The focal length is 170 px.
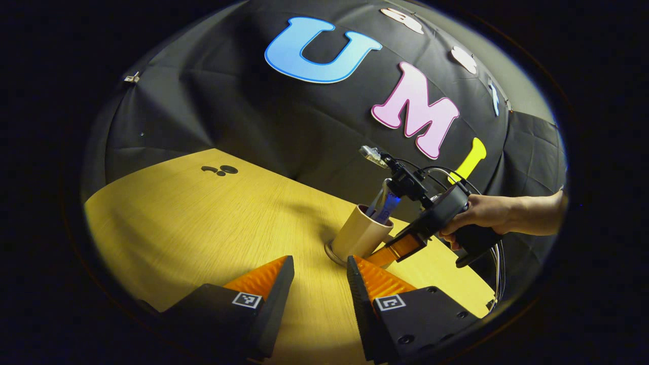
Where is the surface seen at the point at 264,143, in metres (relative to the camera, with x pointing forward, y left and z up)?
(0.474, 0.189, 0.156)

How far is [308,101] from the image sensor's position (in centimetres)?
40.3

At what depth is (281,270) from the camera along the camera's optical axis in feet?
0.37

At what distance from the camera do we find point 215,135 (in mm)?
425

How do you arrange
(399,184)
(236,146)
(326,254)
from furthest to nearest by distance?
(236,146) > (326,254) > (399,184)

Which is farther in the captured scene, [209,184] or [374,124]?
[374,124]

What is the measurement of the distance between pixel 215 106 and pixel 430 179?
0.85 metres

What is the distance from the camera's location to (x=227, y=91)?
1.131 feet

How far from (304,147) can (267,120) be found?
0.15m

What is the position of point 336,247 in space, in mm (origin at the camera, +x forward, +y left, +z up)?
(269, -22, -121)

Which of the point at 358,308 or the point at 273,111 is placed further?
the point at 273,111

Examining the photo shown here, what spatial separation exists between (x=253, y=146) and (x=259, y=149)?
23 mm

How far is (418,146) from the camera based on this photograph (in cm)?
49.8

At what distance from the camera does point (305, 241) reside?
0.903 ft

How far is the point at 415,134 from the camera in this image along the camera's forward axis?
1.565 ft

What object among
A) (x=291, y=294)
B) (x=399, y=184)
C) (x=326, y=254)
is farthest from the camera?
(x=326, y=254)

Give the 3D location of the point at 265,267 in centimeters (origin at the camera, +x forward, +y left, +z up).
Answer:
(11.5, 4.9, -7.6)

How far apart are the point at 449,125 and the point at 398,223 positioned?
0.52 m

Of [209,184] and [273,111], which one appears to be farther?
[273,111]

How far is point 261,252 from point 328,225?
19.5 centimetres

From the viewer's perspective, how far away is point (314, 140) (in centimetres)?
47.7

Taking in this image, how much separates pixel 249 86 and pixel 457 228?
60.3 cm

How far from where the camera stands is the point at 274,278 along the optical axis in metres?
0.10
